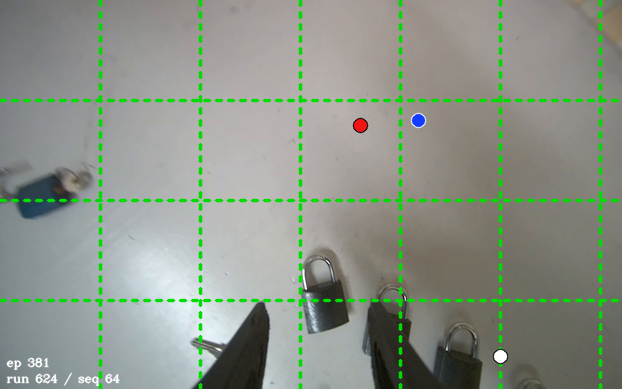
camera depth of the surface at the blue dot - 20 centimeters.
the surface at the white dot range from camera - 18 centimeters.
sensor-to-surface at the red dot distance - 19 centimeters.
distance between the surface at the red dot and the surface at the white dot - 21 centimeters.
